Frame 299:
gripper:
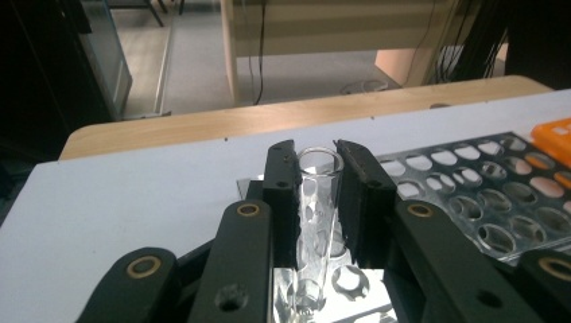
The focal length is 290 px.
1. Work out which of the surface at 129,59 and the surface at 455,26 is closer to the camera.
The surface at 455,26 is closest.
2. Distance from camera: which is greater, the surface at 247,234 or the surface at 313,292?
I'd go with the surface at 313,292.
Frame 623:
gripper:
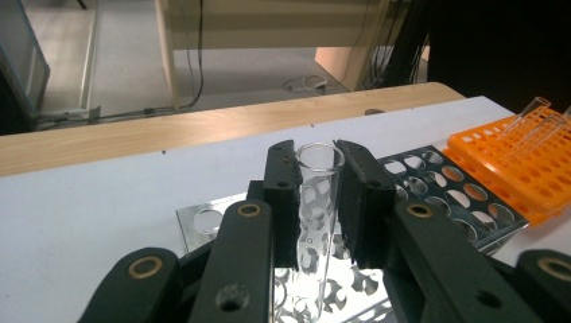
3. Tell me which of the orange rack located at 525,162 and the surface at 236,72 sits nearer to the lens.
Should be the orange rack located at 525,162.
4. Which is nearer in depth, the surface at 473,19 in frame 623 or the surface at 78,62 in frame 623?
The surface at 473,19 in frame 623, by the look of it.
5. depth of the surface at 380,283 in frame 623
Close to 0.171 m.
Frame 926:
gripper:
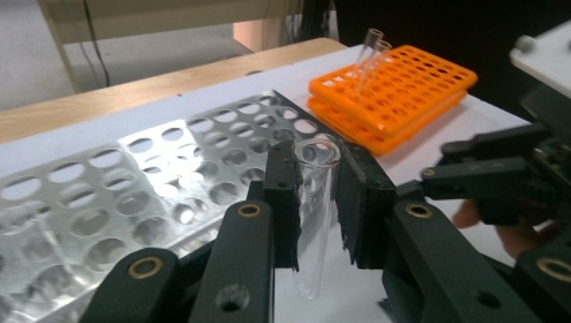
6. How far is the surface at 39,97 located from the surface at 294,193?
Best guess: 1.940 m.
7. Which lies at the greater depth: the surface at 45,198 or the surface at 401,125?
The surface at 401,125, it's more distant.
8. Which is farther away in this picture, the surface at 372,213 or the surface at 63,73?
The surface at 63,73 is deeper.
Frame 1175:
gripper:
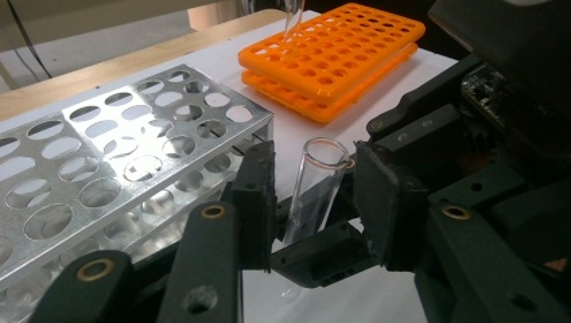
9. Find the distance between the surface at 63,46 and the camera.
1.893 m.
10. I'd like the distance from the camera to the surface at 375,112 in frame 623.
0.509 m from the camera.
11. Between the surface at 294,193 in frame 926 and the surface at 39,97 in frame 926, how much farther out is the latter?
I'd say 1.421 m.
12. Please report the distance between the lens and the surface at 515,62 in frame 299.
Approximately 1.220 m.
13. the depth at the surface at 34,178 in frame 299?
Somewhere near 0.296 m.
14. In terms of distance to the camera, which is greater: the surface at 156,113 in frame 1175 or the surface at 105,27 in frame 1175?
The surface at 105,27 in frame 1175 is deeper.
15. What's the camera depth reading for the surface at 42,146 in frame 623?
Estimated at 0.345 m.
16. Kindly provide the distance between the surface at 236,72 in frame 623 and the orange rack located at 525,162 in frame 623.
Approximately 1.915 m.
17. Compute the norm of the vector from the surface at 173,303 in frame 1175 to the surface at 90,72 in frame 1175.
~0.464 m
